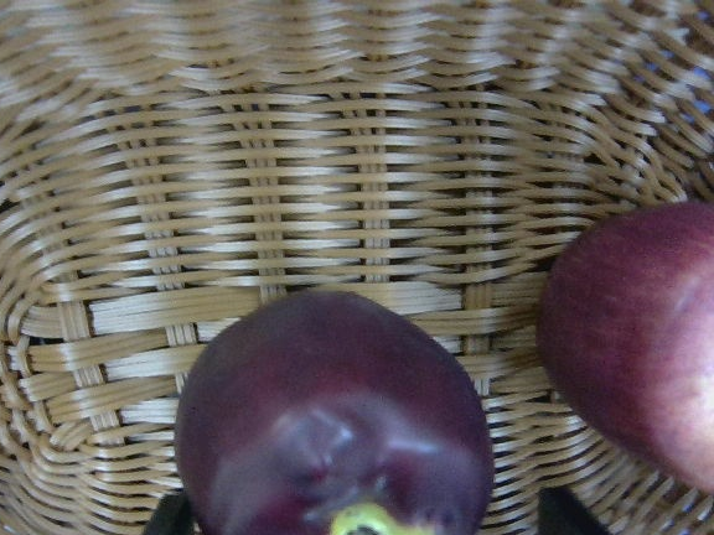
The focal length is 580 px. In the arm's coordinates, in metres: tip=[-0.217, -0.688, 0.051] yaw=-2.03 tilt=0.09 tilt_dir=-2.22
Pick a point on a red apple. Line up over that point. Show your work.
Red apple: at (640, 336)
Where the gripper would land: (344, 451)
Error right in the picture: about 0.065 m
Error up in the picture: about 0.049 m
Picture right, in the arm's axes = (cos(yaw), sin(yaw)) = (cos(-2.03), sin(-2.03)) = (-0.443, -0.896)
Picture up, in the arm's axes = (-sin(yaw), cos(yaw)) = (0.896, -0.443)
Move = error right * picture right + error up * picture up = 0.065 * (-0.443, -0.896) + 0.049 * (0.896, -0.443) = (0.015, -0.080) m
Goal = tip + move = (-0.217, -0.688) + (0.015, -0.080) = (-0.202, -0.768) m
Distance to move = sqrt(0.015^2 + (-0.080)^2) = 0.081 m
Already lined up (within 0.02 m)? 0.081 >= 0.02, so no
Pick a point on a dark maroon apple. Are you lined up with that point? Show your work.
Dark maroon apple: at (337, 435)
Where the gripper would land: (344, 451)
Error right in the picture: about -0.012 m
Error up in the picture: about 0.038 m
Picture right, in the arm's axes = (cos(yaw), sin(yaw)) = (cos(-2.03), sin(-2.03)) = (-0.443, -0.896)
Picture up, in the arm's axes = (-sin(yaw), cos(yaw)) = (0.896, -0.443)
Move = error right * picture right + error up * picture up = -0.012 * (-0.443, -0.896) + 0.038 * (0.896, -0.443) = (0.039, -0.006) m
Goal = tip + move = (-0.217, -0.688) + (0.039, -0.006) = (-0.178, -0.694) m
Distance to move = sqrt(0.039^2 + (-0.006)^2) = 0.039 m
Lined up (within 0.02 m)? 0.039 >= 0.02, so no
